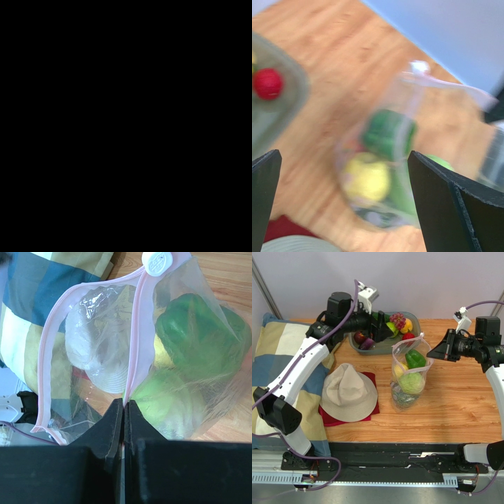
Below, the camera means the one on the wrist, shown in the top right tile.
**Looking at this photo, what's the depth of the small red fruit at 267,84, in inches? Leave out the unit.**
18.0

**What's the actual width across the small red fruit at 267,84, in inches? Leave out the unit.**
2.5

